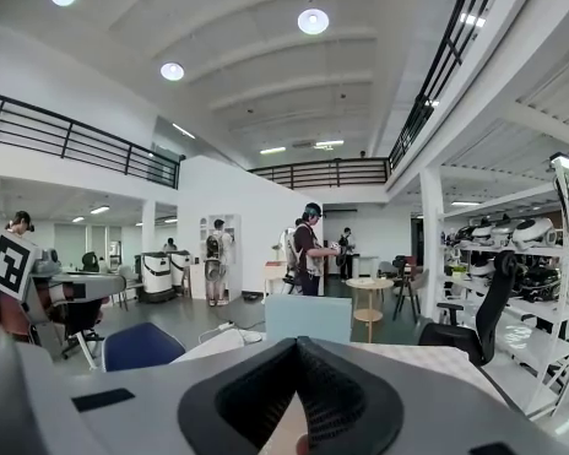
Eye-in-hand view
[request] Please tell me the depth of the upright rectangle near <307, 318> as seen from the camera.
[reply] 17 inches.
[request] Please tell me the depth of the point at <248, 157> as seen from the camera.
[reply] 327 inches.
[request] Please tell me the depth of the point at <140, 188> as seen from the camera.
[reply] 152 inches.
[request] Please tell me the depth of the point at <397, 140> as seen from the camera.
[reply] 154 inches.
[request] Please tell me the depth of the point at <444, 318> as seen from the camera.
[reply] 91 inches.
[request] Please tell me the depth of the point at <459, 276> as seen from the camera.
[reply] 65 inches.
